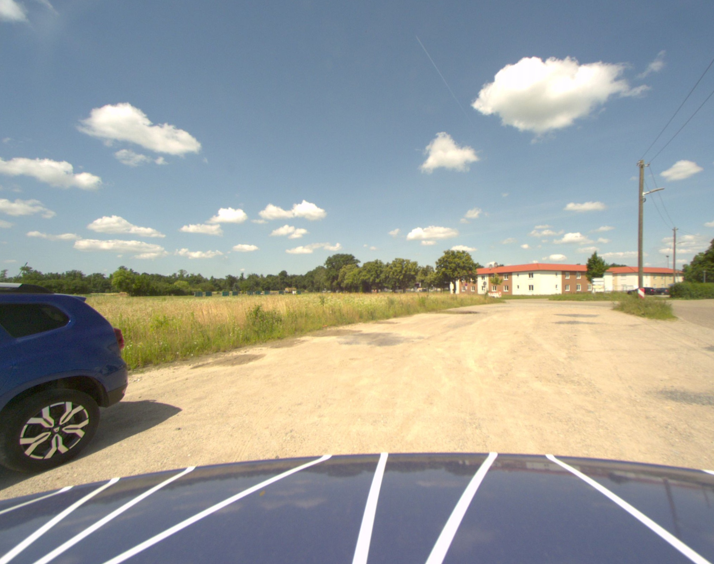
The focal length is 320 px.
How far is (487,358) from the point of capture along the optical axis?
7.38m

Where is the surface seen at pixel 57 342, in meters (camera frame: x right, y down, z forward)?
(-2.82, 0.58, 3.32)

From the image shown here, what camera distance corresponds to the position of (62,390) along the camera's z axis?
10.5 feet

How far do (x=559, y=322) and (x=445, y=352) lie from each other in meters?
8.82

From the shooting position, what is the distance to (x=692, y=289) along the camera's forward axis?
121 ft

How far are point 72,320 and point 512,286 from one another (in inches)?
3186

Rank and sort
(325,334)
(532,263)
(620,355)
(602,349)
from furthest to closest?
(532,263) > (325,334) > (602,349) > (620,355)

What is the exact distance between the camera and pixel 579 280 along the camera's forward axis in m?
70.5

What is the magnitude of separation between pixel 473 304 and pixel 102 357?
32.2 m

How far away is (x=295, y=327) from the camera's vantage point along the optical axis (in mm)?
12558

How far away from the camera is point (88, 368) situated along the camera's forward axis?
3.42 metres

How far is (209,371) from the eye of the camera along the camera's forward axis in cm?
747

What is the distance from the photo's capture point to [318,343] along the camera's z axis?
10.6 m

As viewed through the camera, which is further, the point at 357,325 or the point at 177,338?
the point at 357,325

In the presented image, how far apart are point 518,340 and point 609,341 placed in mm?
2561

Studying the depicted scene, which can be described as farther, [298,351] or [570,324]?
[570,324]

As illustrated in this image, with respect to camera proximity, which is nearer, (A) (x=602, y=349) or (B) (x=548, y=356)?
(B) (x=548, y=356)

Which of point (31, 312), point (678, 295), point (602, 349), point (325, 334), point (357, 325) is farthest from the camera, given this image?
point (678, 295)

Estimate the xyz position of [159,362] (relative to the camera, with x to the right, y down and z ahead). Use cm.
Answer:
(-442, 185, 768)

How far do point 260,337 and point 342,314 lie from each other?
18.3 feet

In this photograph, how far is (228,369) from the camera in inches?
300

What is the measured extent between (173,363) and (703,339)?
14.5 meters

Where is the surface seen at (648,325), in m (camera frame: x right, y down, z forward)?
(11.75, 1.74, 11.87)
